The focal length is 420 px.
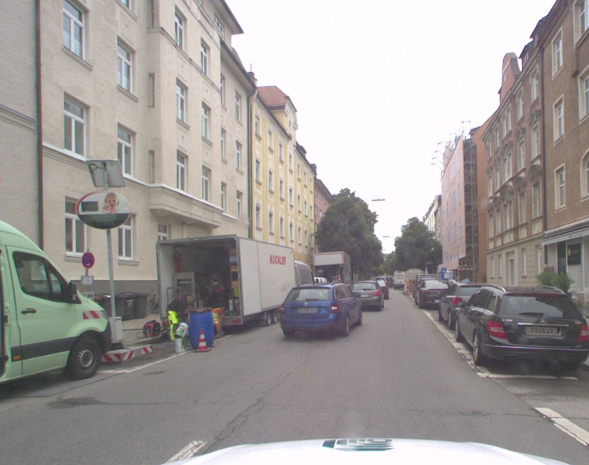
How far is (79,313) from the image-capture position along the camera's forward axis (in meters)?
7.56

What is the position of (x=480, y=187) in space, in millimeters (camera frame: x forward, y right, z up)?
(39856, 18341, 4351)

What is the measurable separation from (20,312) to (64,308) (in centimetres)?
79

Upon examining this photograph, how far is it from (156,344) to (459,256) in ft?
124

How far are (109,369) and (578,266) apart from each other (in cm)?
1875

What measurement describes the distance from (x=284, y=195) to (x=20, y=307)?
1500 inches

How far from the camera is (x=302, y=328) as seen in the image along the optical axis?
33.9 feet

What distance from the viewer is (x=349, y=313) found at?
11491 millimetres

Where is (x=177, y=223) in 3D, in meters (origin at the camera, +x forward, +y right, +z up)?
(23.17, -5.79, 0.34)

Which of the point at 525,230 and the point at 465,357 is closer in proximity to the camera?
the point at 465,357

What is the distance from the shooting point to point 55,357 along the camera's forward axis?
276 inches

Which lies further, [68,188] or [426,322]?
[68,188]

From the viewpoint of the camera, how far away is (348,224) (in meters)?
53.5

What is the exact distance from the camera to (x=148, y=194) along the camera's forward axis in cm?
2074

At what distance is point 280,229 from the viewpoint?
42383 mm

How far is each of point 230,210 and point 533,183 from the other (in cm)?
1947

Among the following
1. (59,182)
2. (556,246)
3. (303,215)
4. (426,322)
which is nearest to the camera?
(426,322)

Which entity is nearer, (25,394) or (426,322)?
(25,394)

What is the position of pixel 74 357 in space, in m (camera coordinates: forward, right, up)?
(7.36, -3.53, -2.07)

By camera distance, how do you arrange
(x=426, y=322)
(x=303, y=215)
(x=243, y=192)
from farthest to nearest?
1. (x=303, y=215)
2. (x=243, y=192)
3. (x=426, y=322)

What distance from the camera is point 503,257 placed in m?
30.4

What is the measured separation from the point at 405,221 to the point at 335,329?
62.7 meters

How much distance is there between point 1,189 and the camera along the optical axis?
8963mm
